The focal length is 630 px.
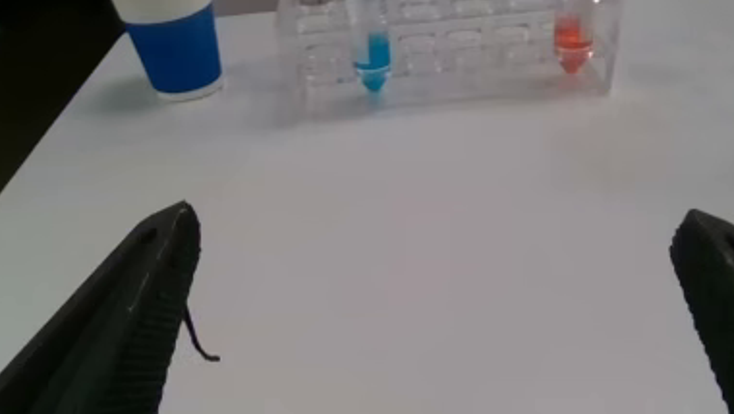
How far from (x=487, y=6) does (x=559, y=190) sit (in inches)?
5.91

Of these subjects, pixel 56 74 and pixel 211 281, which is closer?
pixel 211 281

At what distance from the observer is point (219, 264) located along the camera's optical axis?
351 mm

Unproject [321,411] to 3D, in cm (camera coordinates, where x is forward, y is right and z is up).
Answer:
(26.5, -1.9, -8.8)

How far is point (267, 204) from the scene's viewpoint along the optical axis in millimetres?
391

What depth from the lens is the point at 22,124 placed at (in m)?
2.234

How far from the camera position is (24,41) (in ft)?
9.392

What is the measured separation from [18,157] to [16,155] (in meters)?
0.019

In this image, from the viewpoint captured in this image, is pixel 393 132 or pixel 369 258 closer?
pixel 369 258

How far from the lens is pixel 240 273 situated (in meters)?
0.343

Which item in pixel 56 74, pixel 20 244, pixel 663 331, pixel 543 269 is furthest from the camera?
pixel 56 74

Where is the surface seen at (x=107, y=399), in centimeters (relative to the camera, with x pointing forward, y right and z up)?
(7.9, -3.3, -2.5)

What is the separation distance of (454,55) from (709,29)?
0.800ft

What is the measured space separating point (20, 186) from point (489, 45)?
0.343 metres

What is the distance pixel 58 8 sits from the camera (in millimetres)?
3141

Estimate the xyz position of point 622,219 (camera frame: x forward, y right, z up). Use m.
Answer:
(0.347, 0.144, -0.007)

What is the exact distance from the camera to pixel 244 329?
12.13 inches

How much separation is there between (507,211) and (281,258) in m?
0.132

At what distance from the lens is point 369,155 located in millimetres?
426

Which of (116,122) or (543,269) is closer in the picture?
(543,269)

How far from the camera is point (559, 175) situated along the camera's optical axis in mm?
386

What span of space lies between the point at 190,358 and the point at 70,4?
3372mm

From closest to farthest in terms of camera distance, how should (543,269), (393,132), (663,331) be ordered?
(663,331) → (543,269) → (393,132)
